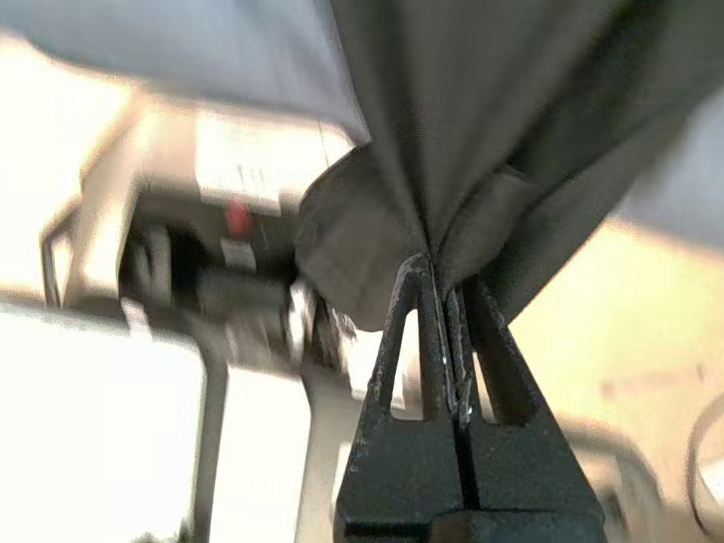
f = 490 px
### Give me the depth of the surface at <229, 366>.
35.4 centimetres

### Say the depth of the surface at <216, 247>.
65.5 centimetres

### Tell me the distance between the camera and the surface at <227, 292>.
68.2 centimetres

### Measured from the camera, is the surface at <225, 290> farther than the surface at <197, 376>?
Yes

### Report the depth value at the surface at <182, 367>.
35.9 centimetres

### Please determine how far apart the surface at <229, 366> and the surface at <225, 290> are.
34.4 centimetres

